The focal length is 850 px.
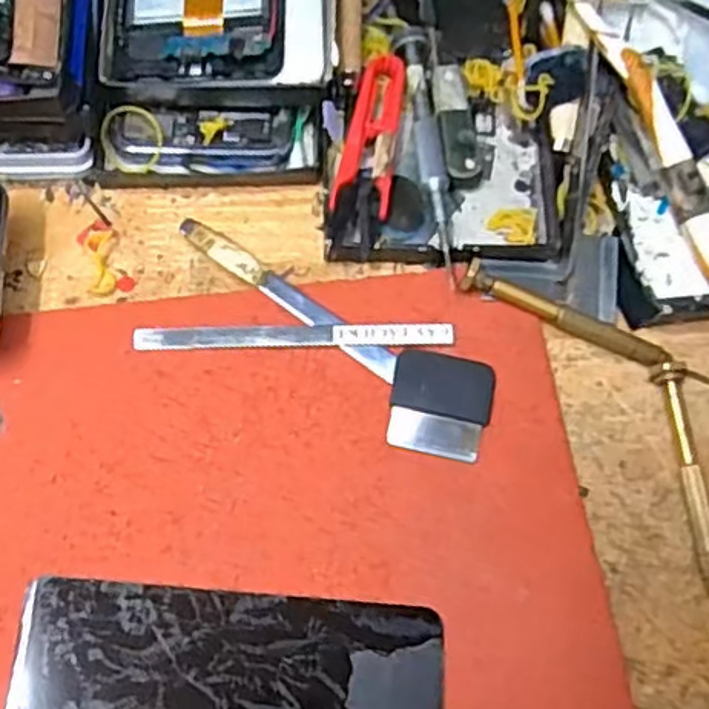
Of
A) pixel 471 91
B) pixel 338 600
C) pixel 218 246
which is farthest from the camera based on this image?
pixel 471 91

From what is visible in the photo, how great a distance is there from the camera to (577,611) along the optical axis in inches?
12.78

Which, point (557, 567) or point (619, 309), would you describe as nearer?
point (557, 567)

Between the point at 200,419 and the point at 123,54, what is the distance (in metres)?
0.16

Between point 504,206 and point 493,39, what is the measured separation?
0.272ft

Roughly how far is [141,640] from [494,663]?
0.426 feet

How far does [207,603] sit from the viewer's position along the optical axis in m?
0.31

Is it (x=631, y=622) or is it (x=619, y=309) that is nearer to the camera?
(x=631, y=622)

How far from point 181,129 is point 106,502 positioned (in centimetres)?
16.8

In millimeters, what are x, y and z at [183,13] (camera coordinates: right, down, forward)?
(-74, -145, 371)

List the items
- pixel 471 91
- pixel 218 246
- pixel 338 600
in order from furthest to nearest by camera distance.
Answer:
pixel 471 91, pixel 218 246, pixel 338 600

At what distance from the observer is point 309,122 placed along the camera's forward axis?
39.0cm

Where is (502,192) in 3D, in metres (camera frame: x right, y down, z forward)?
(0.063, -0.069, 0.389)

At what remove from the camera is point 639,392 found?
366 mm

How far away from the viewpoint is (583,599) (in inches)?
12.87

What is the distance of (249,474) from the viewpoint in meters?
0.33

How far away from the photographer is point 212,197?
0.38 meters

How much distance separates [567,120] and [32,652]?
30.9 cm

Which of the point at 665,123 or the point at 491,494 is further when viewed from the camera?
the point at 665,123

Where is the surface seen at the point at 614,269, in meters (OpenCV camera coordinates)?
(0.108, -0.035, 0.381)

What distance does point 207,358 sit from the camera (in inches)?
13.63

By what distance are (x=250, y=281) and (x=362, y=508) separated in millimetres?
106

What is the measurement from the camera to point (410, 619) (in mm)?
314
